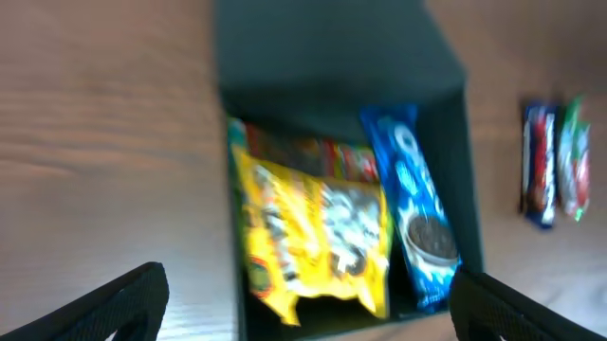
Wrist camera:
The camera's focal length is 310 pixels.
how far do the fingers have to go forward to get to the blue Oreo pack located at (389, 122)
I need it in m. 0.209 metres.
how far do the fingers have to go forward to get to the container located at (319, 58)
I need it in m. 0.177 metres.
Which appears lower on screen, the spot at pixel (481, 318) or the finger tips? The spot at pixel (481, 318).
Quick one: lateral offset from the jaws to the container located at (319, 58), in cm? 1.0 centimetres right.
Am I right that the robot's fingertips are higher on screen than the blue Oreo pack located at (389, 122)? No.
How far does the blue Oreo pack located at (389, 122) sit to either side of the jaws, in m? 0.078 metres right.
